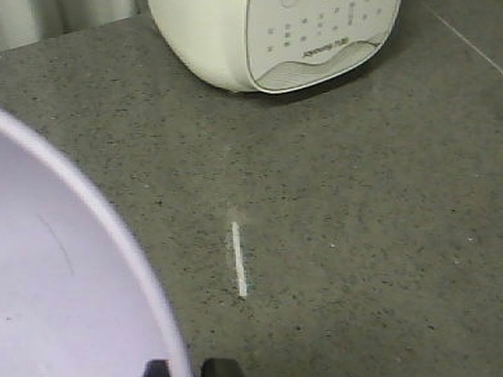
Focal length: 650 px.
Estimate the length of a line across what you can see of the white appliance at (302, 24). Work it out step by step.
True size ≈ 22.1 cm
Edges: (155, 24), (394, 24)
Apparent size = 394 - 155 = 239 px
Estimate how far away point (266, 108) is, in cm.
60.3
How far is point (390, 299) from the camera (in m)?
0.46
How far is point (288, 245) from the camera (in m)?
0.50
